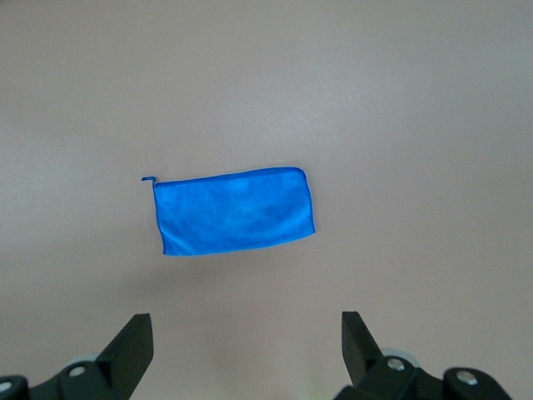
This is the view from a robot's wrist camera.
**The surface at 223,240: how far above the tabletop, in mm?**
It's 0 mm up.

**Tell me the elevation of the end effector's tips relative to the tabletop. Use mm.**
The tips are 464 mm up.

